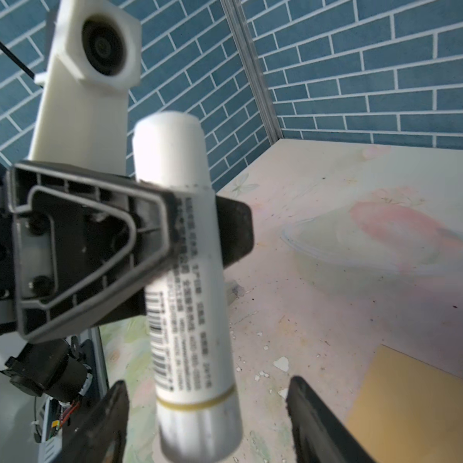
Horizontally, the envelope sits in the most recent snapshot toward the right.
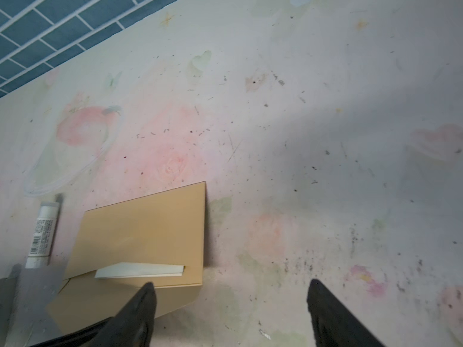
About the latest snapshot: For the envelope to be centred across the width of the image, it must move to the right.
